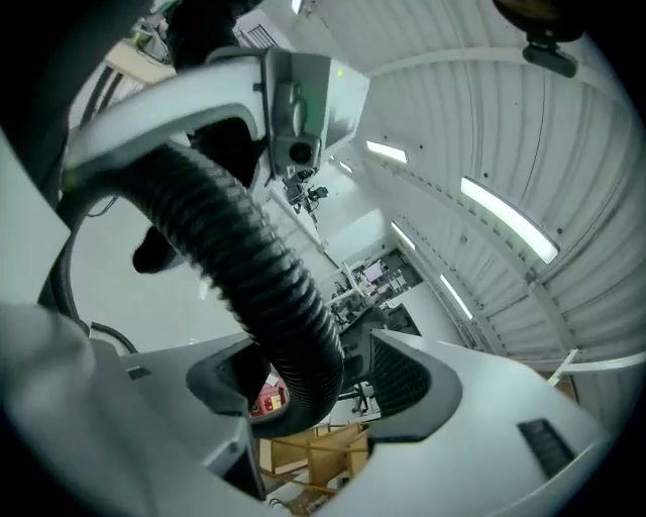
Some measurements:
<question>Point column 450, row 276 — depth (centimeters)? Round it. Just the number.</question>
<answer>309</answer>
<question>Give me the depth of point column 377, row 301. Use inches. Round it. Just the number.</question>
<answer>103</answer>
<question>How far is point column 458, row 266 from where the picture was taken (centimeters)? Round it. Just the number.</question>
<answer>273</answer>
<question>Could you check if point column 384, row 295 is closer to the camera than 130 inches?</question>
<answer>Yes.</answer>
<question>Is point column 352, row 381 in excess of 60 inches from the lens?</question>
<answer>No.</answer>
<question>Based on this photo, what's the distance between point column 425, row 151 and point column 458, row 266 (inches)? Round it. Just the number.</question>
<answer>98</answer>
